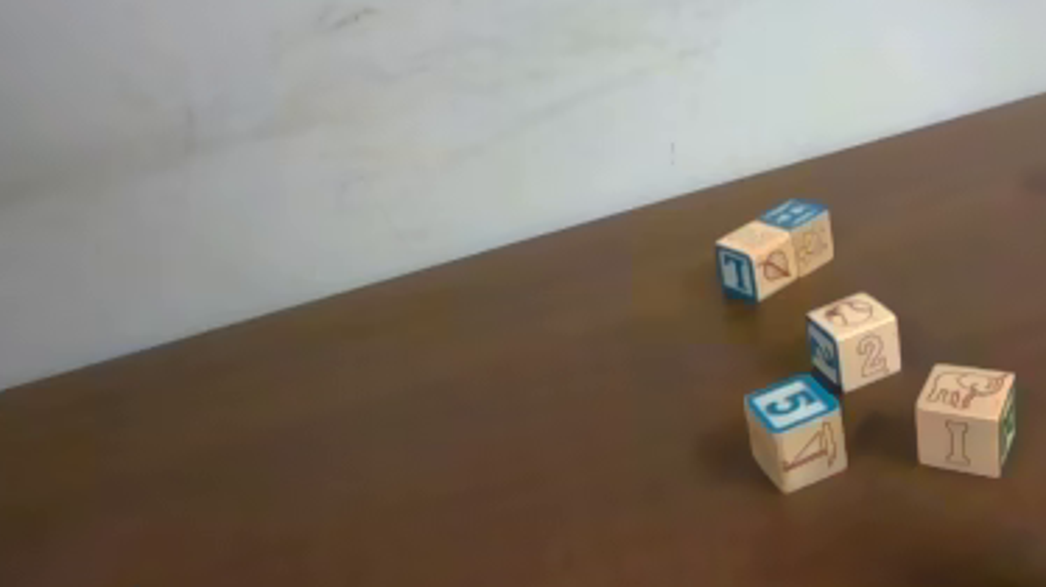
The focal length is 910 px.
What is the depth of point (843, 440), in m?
0.362
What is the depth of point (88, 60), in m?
0.540
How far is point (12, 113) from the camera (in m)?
0.544
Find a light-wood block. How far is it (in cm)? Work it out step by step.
Pixel: (851, 325)
Opposite edges: (811, 359), (897, 325)
Apparent size = sqrt((897 - 811)**2 + (359 - 325)**2) = 92 px
Physical size ~ 4.1 cm
Depth = focal length * physical size / apparent size = 910 * 4.1 / 92 = 40.6 cm
